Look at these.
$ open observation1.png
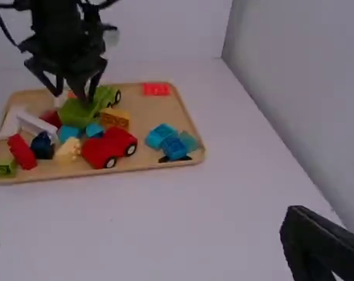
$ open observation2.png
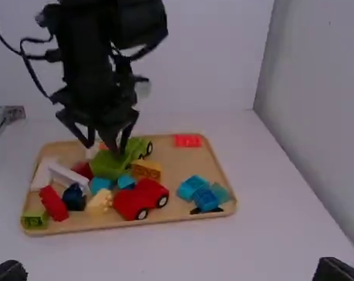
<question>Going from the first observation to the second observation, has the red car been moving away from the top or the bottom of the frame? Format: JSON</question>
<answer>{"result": "the top"}</answer>
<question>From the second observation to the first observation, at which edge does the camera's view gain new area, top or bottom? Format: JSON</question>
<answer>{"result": "bottom"}</answer>
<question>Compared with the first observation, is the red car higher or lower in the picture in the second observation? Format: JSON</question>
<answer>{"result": "lower"}</answer>
